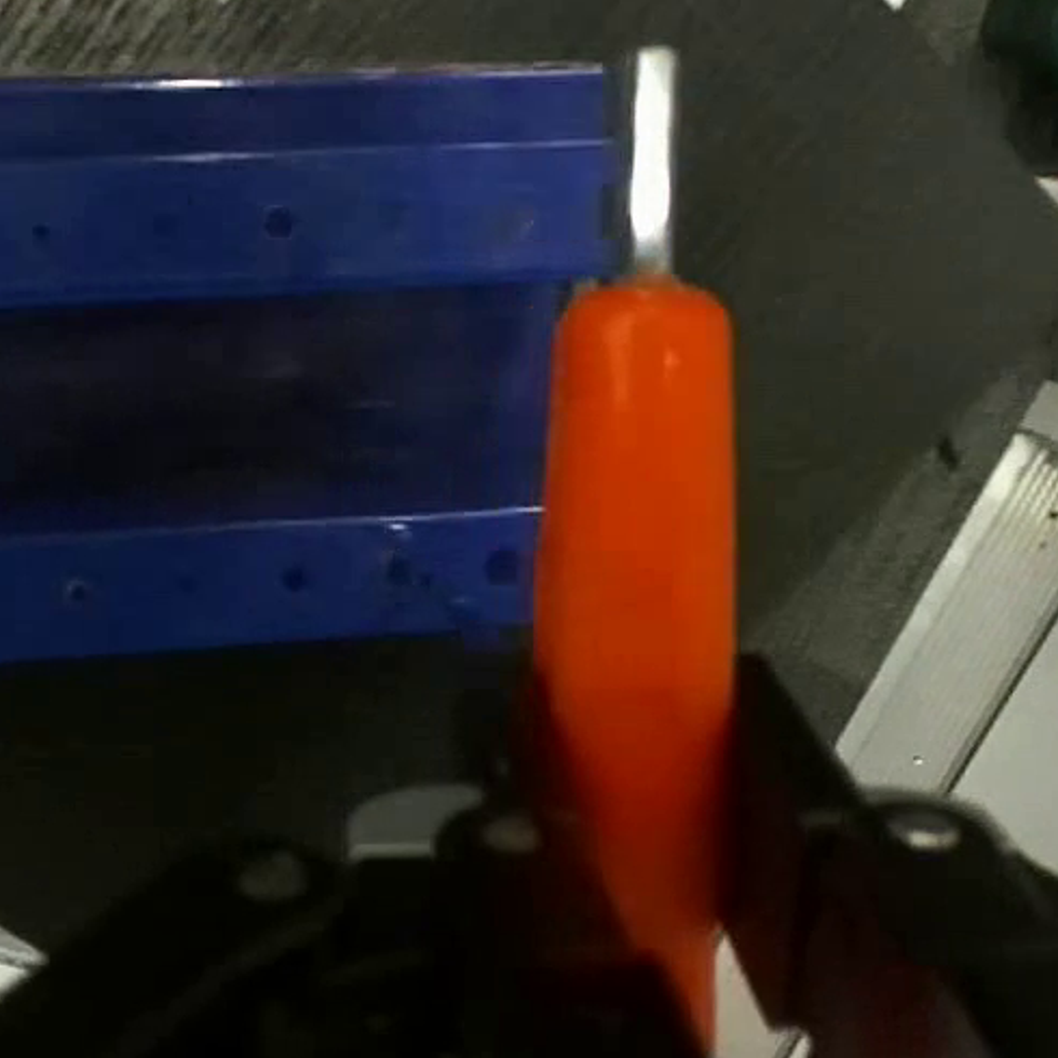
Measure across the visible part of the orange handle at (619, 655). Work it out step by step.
True size ≈ 2.0 cm
Endpoints: (529, 652), (734, 660)
Size in the image = √((734 - 529)² + (660 - 652)²) = 205 px
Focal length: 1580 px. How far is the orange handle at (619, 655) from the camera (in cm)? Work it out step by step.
Distance = focal length × true size / size in the image = 1580 × 2.0 / 205 = 15.4 cm
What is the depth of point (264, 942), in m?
0.111
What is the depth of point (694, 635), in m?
0.150
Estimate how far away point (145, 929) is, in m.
0.112
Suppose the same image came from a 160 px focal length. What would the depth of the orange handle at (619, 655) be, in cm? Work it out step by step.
Distance = focal length × true size / size in the image = 160 × 2.0 / 205 = 1.6 cm
